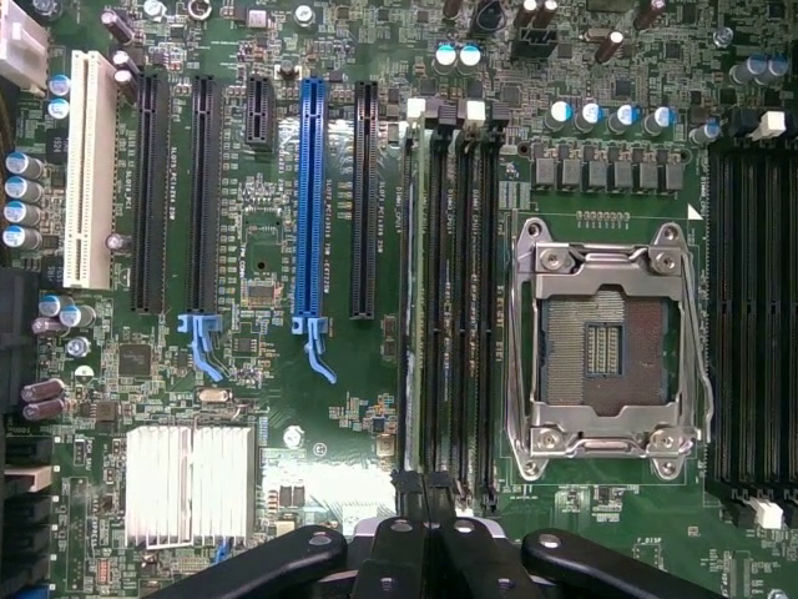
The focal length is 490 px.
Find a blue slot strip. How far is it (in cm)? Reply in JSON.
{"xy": [308, 323], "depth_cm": 18.1}
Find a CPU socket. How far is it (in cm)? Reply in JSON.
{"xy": [607, 381], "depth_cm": 19.4}
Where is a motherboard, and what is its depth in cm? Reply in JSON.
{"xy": [333, 248], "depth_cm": 19.3}
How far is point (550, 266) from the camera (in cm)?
19.0
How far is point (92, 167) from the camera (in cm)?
17.7
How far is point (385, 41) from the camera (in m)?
0.196
